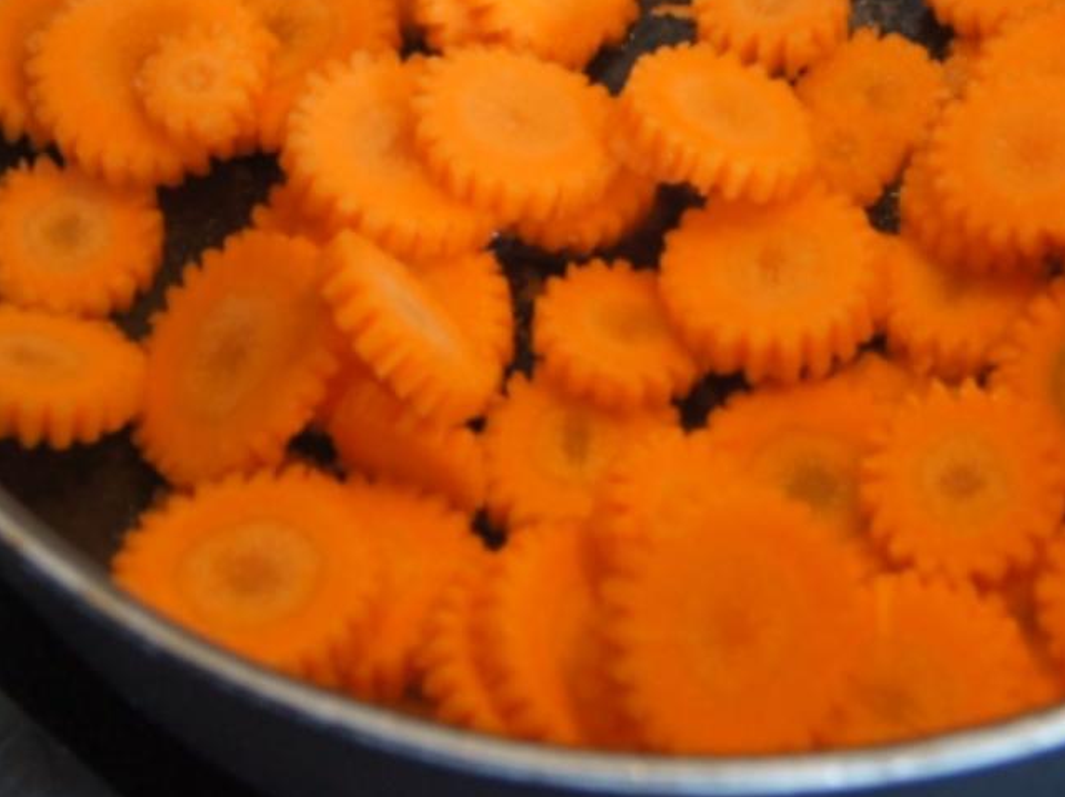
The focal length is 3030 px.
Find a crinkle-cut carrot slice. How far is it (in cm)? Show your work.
Location: (735, 625)
Edge pixels: (660, 749), (803, 510)
Apparent size = sqrt((803 - 660)^2 + (749 - 510)^2) = 279 px
Physical size: about 3.2 cm
Distance from the camera = focal length * physical size / apparent size = 3030 * 3.2 / 279 = 34.8 cm
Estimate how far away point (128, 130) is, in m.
0.409
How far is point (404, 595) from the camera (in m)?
0.368
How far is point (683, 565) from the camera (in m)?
0.355
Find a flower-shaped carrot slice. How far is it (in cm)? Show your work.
Location: (256, 567)
Edge pixels: (122, 542), (372, 590)
Apparent size = sqrt((372 - 122)^2 + (590 - 542)^2) = 255 px
Physical size: about 3.1 cm
Distance from the camera = focal length * physical size / apparent size = 3030 * 3.1 / 255 = 36.8 cm
